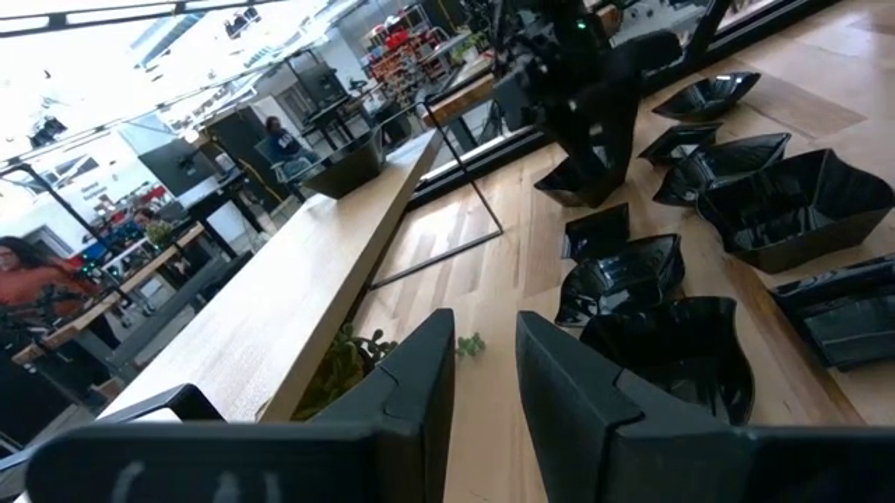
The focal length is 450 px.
Would a 100 mm advance of the TCP along its approach vector fall short of the dark pot at <800, 211>? (Y/N) Y
Is the gripper currently to the right of the dark pot at <800, 211>, so that it must move left? (Y/N) N
